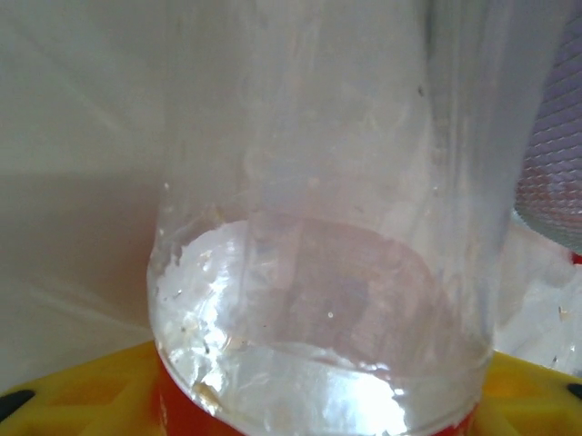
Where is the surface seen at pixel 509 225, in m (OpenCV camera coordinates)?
(0.103, 0.004, 0.167)

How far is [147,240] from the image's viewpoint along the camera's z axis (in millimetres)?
88

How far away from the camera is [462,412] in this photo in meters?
0.060

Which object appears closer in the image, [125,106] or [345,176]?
[125,106]

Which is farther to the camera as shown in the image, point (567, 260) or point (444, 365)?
point (567, 260)

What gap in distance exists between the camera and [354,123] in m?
0.109

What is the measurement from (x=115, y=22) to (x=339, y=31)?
0.053 m

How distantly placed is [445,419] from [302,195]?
6.8 centimetres

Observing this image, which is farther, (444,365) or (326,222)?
(326,222)

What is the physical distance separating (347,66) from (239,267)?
0.064 meters

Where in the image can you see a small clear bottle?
(318, 272)

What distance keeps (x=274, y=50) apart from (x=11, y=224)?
68 mm

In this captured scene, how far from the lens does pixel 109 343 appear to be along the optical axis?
0.092m

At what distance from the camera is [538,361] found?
25.8cm

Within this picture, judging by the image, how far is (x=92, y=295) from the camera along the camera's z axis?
85 mm

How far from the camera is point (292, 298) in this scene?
0.109 meters

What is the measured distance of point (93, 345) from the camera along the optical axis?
90mm

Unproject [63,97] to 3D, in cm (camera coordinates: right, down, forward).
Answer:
(-4.4, -2.3, 6.8)
